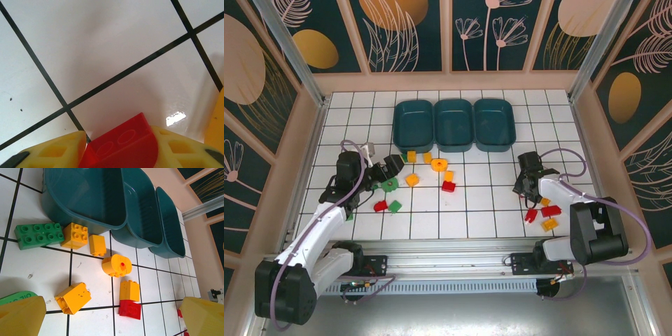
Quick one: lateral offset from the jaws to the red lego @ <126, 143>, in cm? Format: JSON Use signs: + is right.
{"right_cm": 0.6}
